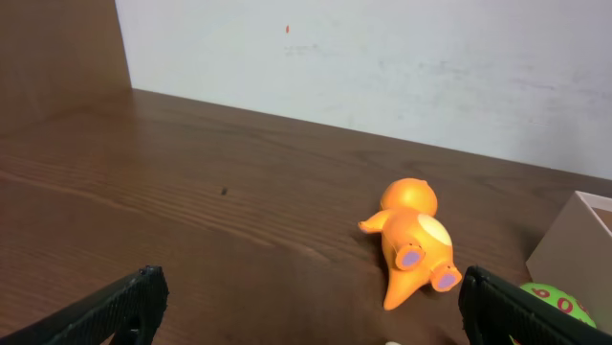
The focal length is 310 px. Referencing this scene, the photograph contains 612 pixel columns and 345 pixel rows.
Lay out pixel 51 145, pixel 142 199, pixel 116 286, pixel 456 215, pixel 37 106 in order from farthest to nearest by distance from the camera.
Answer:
pixel 37 106 > pixel 51 145 > pixel 456 215 > pixel 142 199 > pixel 116 286

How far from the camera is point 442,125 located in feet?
1.91

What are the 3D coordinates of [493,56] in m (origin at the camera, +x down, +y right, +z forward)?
(-0.193, 0.306, 0.508)

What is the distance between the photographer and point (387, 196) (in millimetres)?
354

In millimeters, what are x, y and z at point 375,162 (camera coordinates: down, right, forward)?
(-18, 113, 524)

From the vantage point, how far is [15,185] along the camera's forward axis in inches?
14.92

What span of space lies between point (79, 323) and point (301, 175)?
1.329 feet

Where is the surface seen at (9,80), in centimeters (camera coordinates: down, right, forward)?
(-13.8, -45.0, 46.4)

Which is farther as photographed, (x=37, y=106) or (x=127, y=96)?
(x=127, y=96)

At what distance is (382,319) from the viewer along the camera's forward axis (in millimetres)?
278

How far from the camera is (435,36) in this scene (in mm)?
514

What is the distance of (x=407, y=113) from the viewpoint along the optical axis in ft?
1.93

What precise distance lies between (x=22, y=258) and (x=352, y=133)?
1.662 ft

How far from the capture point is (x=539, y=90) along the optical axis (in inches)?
20.32

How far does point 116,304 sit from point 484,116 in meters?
0.62

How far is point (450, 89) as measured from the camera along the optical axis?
0.55m

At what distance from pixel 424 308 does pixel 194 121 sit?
1.617 feet

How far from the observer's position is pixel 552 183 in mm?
526

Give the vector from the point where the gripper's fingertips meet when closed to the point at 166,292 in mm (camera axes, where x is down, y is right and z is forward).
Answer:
(5, -45, 5)

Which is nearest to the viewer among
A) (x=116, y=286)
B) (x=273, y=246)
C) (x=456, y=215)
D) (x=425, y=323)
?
(x=116, y=286)

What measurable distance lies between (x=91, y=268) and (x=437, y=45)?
22.39 inches

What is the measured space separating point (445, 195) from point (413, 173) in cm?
6.2

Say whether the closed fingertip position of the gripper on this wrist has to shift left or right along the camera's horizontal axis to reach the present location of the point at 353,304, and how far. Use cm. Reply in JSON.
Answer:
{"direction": "right", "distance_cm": 4.3}

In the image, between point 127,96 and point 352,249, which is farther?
point 127,96

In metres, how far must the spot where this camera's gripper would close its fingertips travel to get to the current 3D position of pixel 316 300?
0.21

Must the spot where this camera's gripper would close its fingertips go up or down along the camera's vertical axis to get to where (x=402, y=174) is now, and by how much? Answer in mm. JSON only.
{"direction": "up", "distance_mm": 31}
